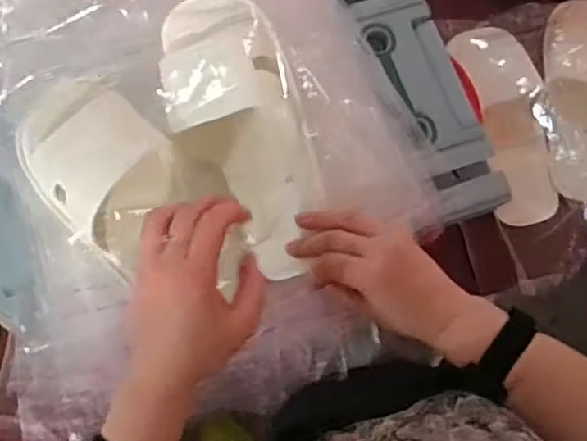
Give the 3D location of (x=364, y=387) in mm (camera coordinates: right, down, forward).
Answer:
(96, 225, 879)

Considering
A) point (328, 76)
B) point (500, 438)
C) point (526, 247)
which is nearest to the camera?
point (500, 438)

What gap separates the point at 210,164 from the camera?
0.61 meters

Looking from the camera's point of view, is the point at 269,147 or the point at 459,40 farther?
the point at 459,40

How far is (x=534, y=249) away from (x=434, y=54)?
0.29 meters

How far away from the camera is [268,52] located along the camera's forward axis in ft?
1.90

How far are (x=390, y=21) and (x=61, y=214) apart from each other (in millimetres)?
406

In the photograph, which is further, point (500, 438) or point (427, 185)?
point (427, 185)

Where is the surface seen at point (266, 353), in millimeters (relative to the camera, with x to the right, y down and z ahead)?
(-25, 122, 592)

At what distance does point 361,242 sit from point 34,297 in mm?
291

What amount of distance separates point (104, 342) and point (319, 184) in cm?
23.4

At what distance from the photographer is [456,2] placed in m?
1.02

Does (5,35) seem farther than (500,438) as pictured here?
Yes

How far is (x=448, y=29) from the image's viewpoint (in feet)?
3.01

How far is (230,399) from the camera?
0.60 metres

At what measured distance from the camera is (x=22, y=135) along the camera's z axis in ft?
1.92

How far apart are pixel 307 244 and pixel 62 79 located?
0.29 meters

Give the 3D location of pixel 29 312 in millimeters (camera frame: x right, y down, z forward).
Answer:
(-230, 80, 559)

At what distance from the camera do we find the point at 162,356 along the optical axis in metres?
0.44

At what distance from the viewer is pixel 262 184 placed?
0.59 meters

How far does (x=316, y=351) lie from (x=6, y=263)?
294mm

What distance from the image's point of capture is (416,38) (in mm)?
706

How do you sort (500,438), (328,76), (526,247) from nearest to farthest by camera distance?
(500,438), (328,76), (526,247)
